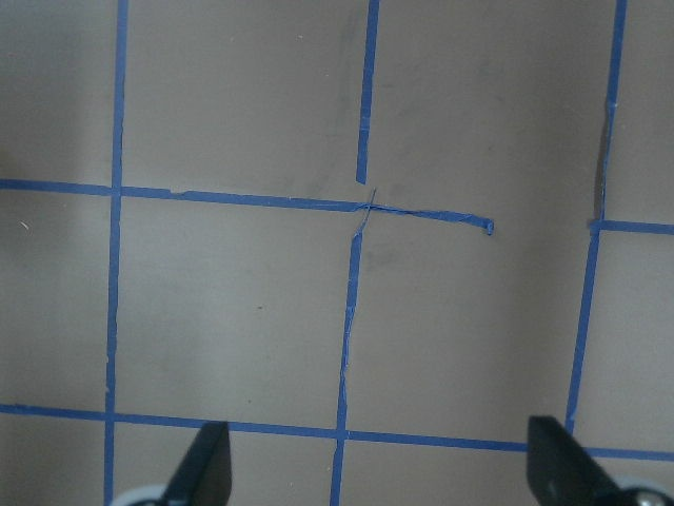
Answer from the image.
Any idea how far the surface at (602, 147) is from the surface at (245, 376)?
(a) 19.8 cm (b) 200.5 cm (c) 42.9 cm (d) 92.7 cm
(c) 42.9 cm
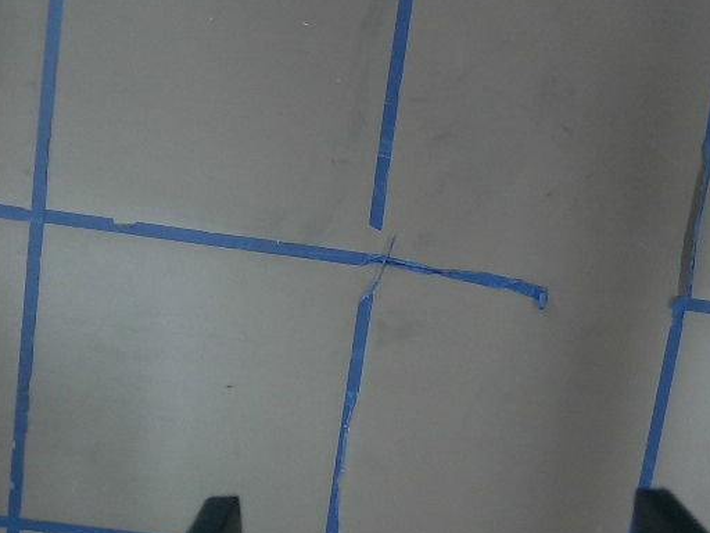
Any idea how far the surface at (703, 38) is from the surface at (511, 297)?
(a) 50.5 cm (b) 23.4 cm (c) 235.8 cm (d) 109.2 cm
(b) 23.4 cm
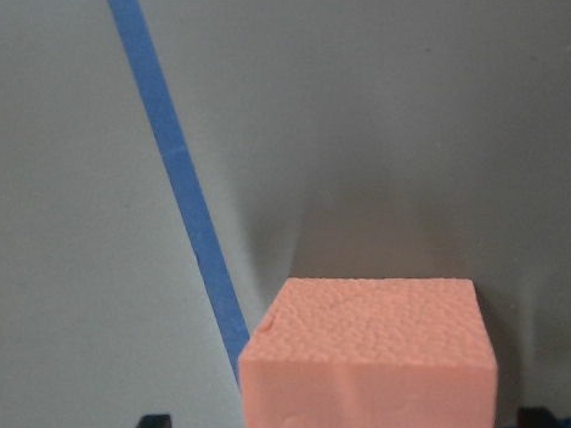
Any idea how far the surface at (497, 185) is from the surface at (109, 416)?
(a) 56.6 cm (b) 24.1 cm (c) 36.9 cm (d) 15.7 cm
(d) 15.7 cm
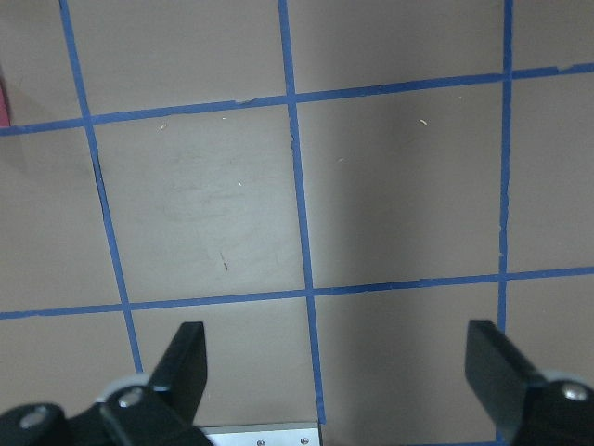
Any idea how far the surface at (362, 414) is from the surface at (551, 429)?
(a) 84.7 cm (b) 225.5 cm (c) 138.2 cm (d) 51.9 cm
(d) 51.9 cm
